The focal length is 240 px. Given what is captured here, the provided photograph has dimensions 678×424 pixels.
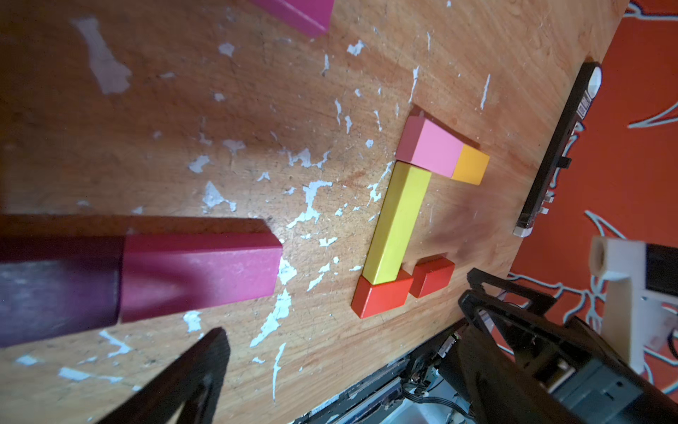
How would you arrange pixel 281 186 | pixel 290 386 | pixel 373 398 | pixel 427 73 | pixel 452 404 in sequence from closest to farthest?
1. pixel 281 186
2. pixel 427 73
3. pixel 290 386
4. pixel 373 398
5. pixel 452 404

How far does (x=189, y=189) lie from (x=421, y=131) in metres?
0.135

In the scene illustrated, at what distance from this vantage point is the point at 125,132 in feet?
0.269

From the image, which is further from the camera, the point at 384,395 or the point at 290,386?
the point at 384,395

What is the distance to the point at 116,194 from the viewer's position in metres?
0.086

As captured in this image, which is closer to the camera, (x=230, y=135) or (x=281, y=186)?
(x=230, y=135)

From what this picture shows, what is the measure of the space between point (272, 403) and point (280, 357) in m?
0.042

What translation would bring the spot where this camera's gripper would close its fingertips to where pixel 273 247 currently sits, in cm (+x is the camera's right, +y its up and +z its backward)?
(-3.4, 3.1, -2.1)

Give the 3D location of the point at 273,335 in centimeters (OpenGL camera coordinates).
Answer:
(-4.5, -8.0, -15.6)

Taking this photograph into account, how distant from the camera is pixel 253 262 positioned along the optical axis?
0.112m

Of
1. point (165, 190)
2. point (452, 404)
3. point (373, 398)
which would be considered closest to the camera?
point (165, 190)

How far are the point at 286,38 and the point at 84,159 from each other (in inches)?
3.34

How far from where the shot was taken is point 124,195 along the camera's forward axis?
87 mm

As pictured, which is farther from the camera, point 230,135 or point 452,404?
point 452,404

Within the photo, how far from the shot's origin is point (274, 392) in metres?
0.175

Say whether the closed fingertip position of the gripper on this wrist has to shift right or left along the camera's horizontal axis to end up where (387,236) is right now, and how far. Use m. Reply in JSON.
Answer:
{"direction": "right", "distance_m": 0.033}

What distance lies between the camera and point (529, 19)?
0.219 m

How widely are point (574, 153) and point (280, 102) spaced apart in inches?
25.85

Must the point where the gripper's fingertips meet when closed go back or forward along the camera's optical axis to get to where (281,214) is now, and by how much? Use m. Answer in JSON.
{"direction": "forward", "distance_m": 0.034}

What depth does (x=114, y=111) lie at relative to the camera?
79 millimetres

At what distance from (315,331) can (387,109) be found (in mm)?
158

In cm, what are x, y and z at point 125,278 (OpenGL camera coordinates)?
(-7.6, -2.4, -8.4)

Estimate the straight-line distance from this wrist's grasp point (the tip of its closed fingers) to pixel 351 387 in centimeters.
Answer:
20.7

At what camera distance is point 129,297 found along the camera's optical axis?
8.6 centimetres

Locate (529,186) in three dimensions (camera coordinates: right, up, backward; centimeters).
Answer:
(30.9, 2.8, -39.3)

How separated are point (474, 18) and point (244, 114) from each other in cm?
18.0

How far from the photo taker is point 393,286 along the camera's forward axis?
0.199 metres
